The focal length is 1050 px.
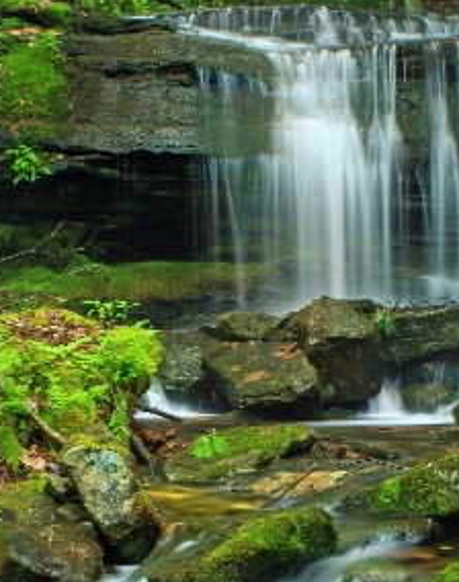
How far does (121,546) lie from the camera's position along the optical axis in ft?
18.4

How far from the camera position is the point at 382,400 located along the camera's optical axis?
10.0m

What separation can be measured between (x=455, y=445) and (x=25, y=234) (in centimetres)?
605

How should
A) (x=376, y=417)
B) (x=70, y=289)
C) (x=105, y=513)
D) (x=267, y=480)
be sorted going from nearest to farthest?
(x=105, y=513)
(x=267, y=480)
(x=376, y=417)
(x=70, y=289)

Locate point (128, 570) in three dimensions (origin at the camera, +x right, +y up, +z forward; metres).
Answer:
(-0.55, -1.49, 5.49)

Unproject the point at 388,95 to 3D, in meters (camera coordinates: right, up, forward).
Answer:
(1.93, 2.34, 13.04)

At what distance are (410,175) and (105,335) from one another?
629 cm

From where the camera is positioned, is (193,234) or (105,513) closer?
(105,513)

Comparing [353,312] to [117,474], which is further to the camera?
[353,312]

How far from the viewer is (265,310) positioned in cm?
1214

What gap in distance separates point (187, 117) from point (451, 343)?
401cm

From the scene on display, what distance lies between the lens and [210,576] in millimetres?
4903

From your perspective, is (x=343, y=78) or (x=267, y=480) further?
(x=343, y=78)

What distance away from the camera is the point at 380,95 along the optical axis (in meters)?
13.0

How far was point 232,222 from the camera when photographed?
484 inches

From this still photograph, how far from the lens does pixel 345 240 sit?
1247 centimetres

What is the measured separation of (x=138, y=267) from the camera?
12331mm

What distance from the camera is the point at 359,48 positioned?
13242 millimetres

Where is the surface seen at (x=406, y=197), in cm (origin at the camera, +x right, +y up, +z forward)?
(215, 111, 1285)

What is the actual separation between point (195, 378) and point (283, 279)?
2.74 meters

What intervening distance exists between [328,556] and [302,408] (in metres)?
4.30

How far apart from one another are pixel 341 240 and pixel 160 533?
7110 millimetres

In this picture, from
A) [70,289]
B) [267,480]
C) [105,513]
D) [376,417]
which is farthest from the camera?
[70,289]
